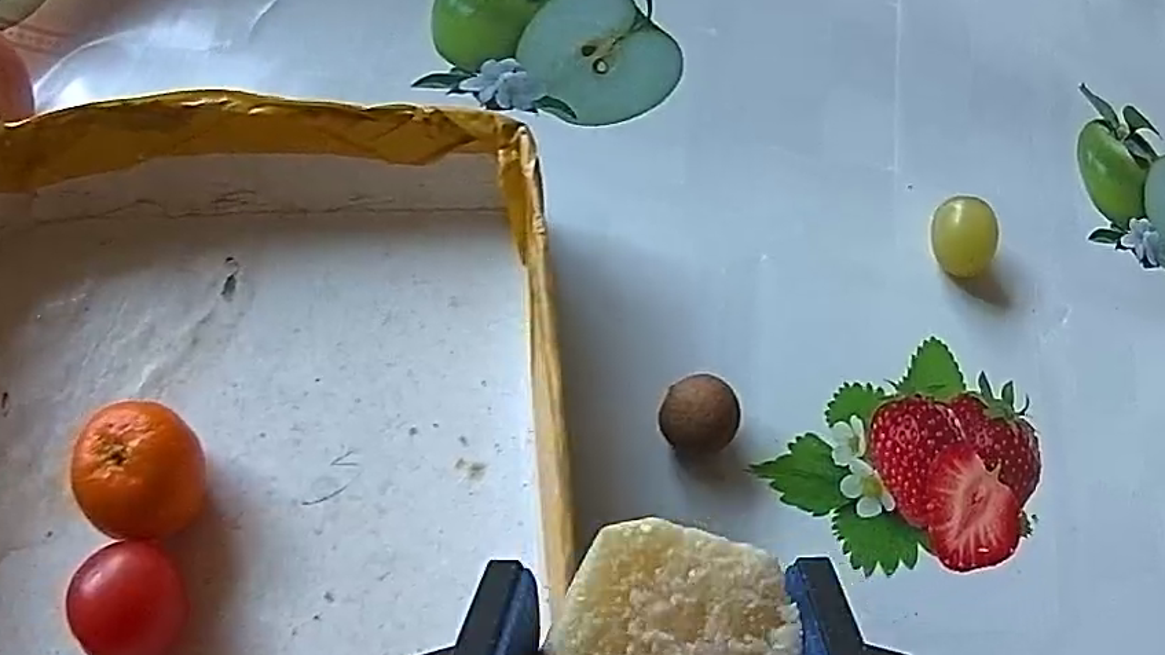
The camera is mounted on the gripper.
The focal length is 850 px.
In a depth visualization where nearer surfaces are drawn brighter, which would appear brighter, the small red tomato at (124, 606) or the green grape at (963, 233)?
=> the small red tomato
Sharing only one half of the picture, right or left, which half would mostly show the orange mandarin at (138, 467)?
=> left
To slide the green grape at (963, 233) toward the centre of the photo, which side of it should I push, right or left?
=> right
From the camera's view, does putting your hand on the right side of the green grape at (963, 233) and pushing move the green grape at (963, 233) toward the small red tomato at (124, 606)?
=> yes
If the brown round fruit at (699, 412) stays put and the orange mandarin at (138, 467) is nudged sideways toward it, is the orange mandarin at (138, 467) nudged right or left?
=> right
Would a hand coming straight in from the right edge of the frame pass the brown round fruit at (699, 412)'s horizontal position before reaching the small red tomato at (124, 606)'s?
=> yes
